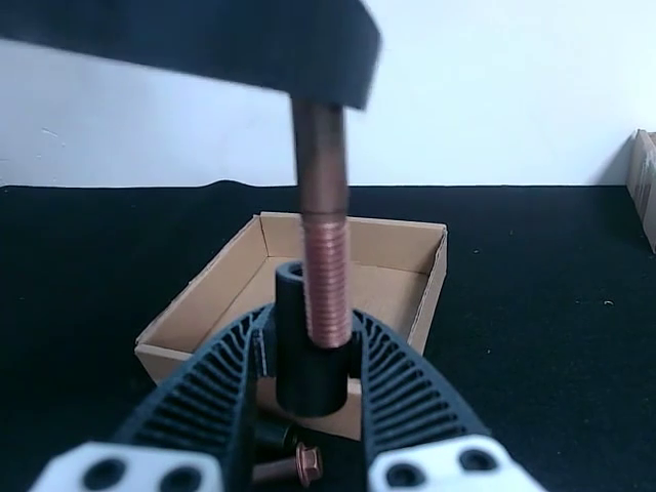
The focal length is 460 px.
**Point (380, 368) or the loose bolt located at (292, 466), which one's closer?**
That's point (380, 368).

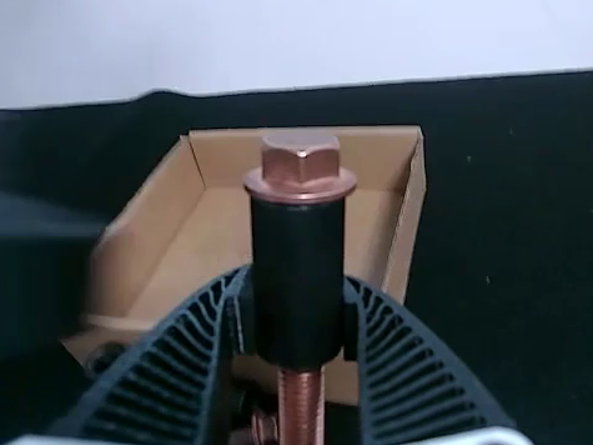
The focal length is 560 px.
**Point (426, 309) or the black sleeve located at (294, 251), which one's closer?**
That's the black sleeve located at (294, 251).

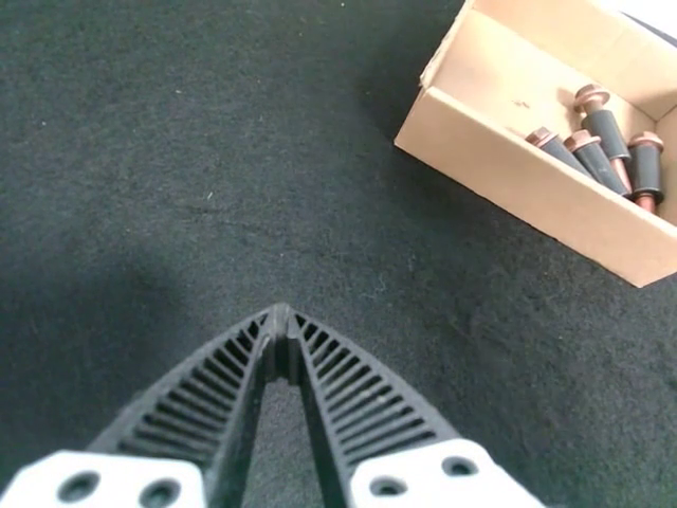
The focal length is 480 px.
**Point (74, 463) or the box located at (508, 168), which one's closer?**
That's point (74, 463).

